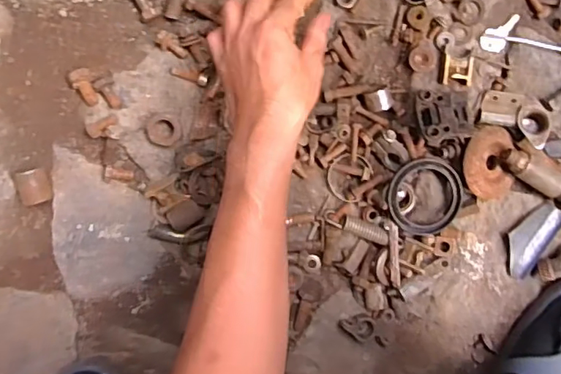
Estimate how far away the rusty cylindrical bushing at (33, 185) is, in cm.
47.9
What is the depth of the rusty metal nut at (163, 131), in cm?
48.7
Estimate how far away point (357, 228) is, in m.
0.511
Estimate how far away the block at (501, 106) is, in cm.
51.8
